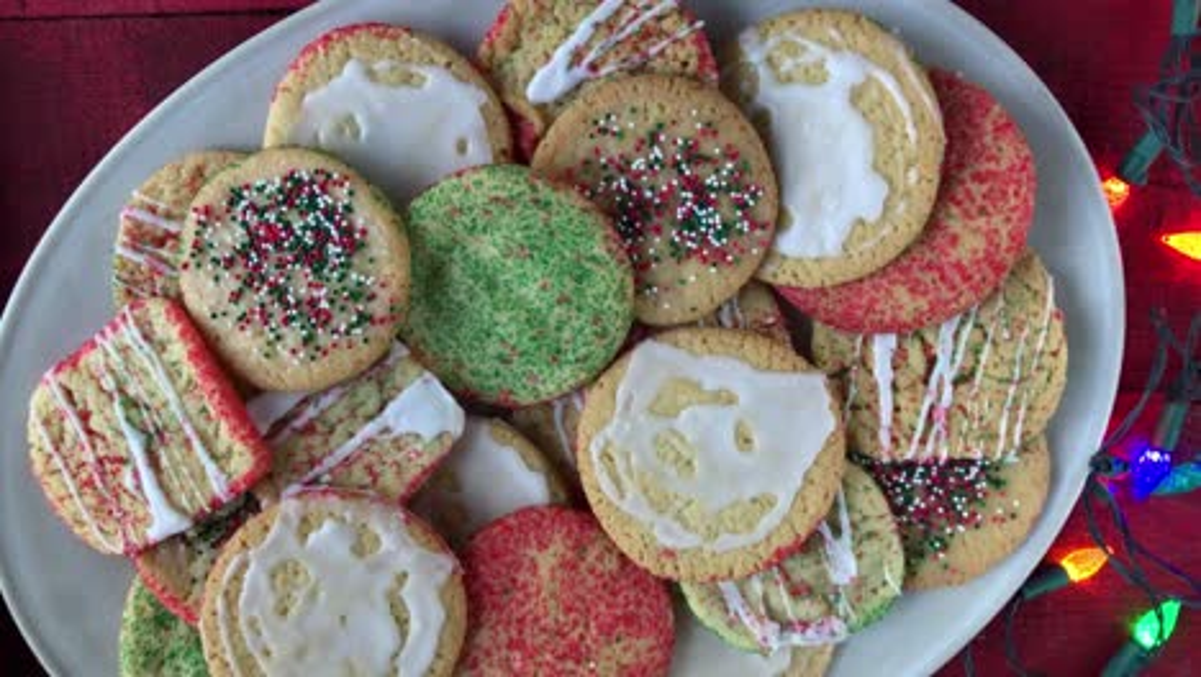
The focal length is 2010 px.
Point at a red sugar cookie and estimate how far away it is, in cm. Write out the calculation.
Position in the image: (950, 232)
Endpoints: (873, 332), (1017, 126)
Size in the image = √((1017 - 873)² + (332 - 126)²) = 251 px
Physical size ≈ 7.3 cm
Distance from the camera = focal length × physical size / size in the image = 2010 × 7.3 / 251 = 58.5 cm
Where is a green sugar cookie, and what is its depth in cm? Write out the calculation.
Position in the image: (514, 285)
Endpoints: (452, 178), (573, 388)
Size in the image = √((573 - 452)² + (388 - 178)²) = 242 px
Physical size ≈ 6.9 cm
Distance from the camera = focal length × physical size / size in the image = 2010 × 6.9 / 242 = 57.3 cm
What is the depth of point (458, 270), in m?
0.574
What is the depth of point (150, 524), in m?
0.574
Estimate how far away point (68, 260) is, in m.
0.585
